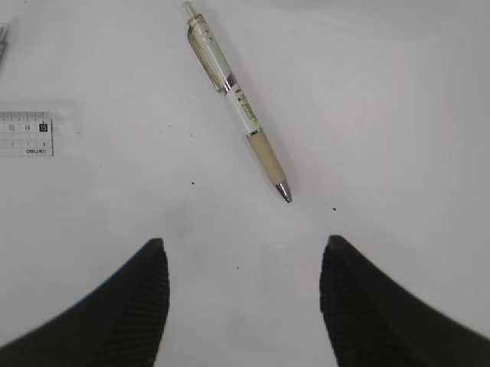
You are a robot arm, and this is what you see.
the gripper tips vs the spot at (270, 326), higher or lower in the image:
higher
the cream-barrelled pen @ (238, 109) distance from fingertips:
14.3 cm
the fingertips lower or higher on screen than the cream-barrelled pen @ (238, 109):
lower
